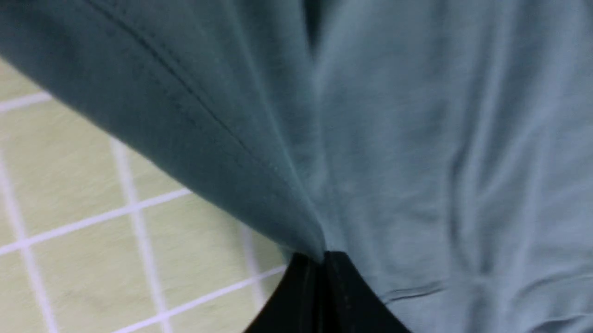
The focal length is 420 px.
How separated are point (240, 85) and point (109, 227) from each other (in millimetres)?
69

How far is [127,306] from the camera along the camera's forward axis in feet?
0.523

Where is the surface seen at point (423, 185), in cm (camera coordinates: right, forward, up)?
(5.1, 18.1, -0.5)

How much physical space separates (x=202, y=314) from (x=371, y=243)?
76 millimetres

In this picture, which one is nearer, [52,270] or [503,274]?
[52,270]

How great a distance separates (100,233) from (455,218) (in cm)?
14.7

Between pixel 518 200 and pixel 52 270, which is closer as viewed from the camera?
pixel 52 270

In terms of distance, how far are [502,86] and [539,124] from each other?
28 mm

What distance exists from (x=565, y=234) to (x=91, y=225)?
218mm

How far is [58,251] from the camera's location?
0.147 metres

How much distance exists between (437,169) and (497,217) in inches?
1.76

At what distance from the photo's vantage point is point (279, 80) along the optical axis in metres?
0.151

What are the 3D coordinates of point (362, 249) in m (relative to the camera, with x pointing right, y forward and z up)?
(0.025, 0.184, -0.033)

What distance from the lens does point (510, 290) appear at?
0.218 metres

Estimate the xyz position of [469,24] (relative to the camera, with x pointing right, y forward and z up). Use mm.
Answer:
(64, 165, 58)

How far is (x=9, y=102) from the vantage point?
133 millimetres

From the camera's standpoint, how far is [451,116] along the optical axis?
0.176 m

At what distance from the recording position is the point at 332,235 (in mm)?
176

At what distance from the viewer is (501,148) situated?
0.187 metres

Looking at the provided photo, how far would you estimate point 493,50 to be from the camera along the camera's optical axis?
0.172m
